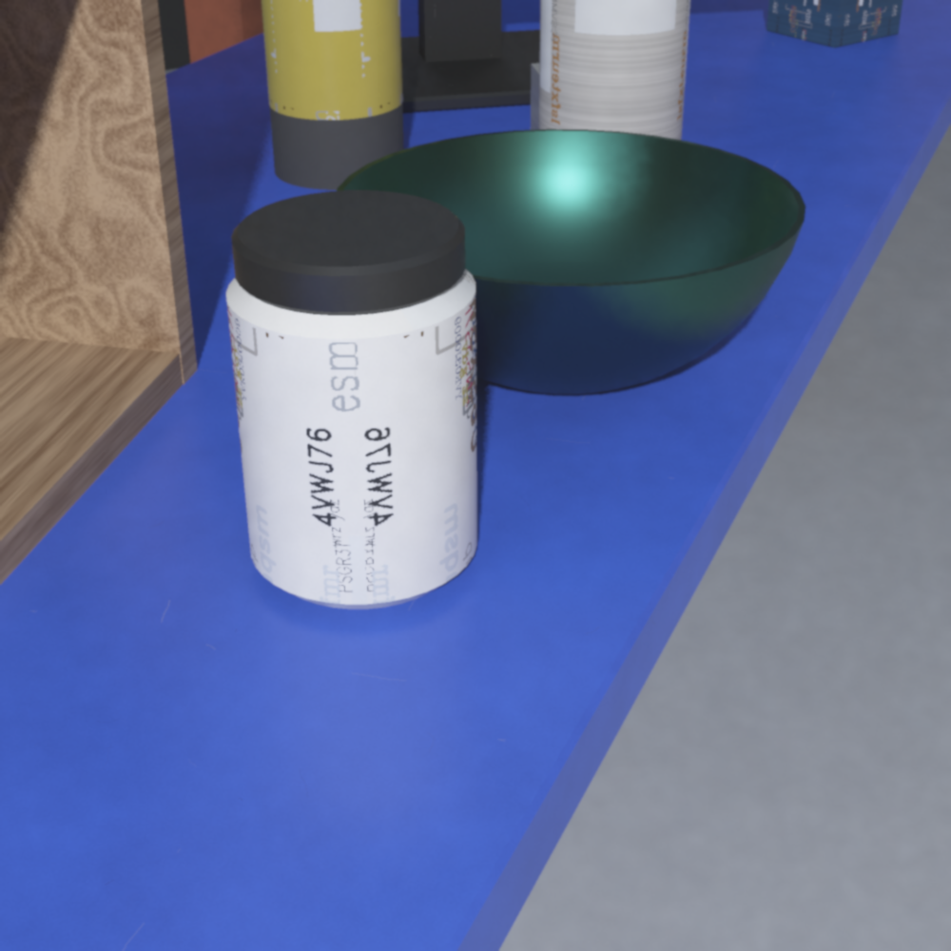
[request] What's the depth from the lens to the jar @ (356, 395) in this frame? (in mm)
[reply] 435 millimeters.
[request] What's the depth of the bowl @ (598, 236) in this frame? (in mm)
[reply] 699 millimeters.
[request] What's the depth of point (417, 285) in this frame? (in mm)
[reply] 429 millimeters.
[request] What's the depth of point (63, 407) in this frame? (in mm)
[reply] 574 millimeters.
